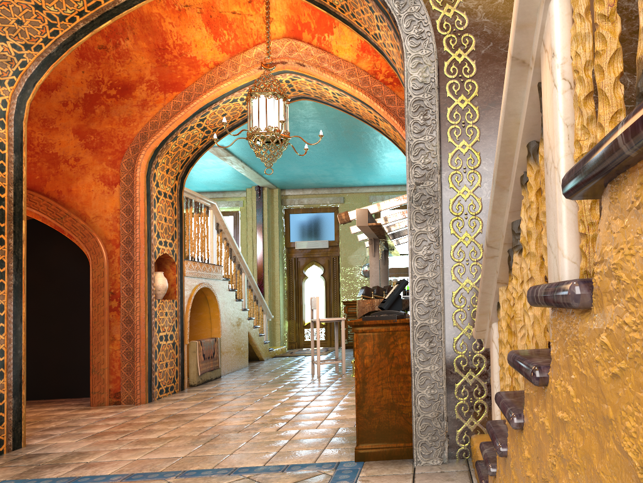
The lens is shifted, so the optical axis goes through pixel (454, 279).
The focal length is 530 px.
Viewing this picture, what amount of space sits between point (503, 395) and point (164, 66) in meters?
7.30

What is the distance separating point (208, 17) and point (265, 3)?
107 centimetres

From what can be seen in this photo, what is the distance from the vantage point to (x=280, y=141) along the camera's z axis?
611 centimetres

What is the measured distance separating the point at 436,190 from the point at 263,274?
11.4 m

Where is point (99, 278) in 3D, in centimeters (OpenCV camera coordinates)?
(-456, -2, 694)

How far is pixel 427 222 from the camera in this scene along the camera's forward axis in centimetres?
386

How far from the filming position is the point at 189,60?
7.09 metres

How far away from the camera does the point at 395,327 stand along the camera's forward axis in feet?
13.1

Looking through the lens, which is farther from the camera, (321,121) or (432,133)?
(321,121)

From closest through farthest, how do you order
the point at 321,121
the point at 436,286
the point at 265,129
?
the point at 436,286 < the point at 265,129 < the point at 321,121

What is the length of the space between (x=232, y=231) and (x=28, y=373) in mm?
7699

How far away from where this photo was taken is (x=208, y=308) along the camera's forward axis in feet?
30.9

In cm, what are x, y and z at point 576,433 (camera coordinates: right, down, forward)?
(25, 29, 102)

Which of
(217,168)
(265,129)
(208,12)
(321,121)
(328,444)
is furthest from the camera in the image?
(217,168)

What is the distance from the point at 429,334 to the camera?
384 centimetres

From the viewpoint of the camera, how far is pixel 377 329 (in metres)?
3.99

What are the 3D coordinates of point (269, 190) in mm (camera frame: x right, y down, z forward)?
(-4945, -2411, 14508)

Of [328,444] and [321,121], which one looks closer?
[328,444]

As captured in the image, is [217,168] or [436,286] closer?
[436,286]

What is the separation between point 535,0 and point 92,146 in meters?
7.57

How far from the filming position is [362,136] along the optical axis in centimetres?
1044

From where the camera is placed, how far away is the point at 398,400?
3988 millimetres

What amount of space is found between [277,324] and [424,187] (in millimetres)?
11552
